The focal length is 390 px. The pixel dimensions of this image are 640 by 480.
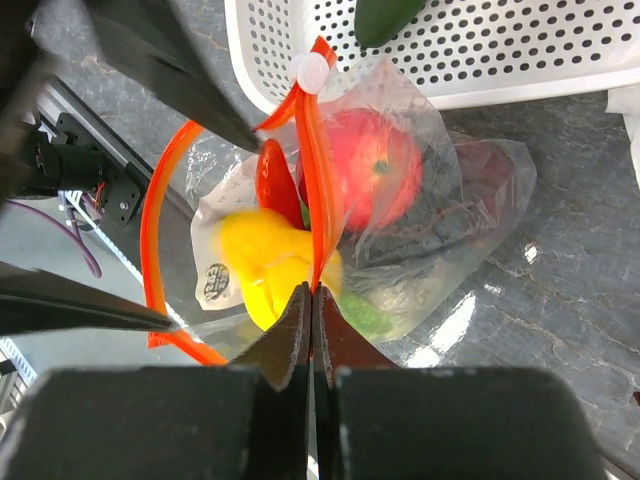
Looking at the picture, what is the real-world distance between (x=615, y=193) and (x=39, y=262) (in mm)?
799

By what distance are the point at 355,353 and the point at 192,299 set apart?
1.522 feet

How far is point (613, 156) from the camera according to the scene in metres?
0.301

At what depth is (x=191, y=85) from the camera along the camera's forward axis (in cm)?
15.0

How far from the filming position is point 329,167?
144mm

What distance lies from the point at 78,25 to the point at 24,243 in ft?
1.237

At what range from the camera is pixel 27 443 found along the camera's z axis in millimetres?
30

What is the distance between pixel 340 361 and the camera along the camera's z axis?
3.15 inches

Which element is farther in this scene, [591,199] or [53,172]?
[53,172]

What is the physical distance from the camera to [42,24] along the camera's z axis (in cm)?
58.2

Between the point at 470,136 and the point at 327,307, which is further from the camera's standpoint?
the point at 470,136

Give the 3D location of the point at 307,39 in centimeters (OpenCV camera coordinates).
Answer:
(-1.1, -20.4, 39.3)

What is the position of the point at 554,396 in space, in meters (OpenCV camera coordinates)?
(0.020, 0.013, 0.032)

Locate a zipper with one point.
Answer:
(308, 171)

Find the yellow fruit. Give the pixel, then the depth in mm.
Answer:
(264, 264), 222 mm

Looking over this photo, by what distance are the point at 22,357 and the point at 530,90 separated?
0.894m

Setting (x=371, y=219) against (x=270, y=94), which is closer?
(x=371, y=219)

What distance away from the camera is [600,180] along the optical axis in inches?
12.07

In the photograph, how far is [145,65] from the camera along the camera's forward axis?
0.152 meters

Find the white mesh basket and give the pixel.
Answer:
(520, 50)
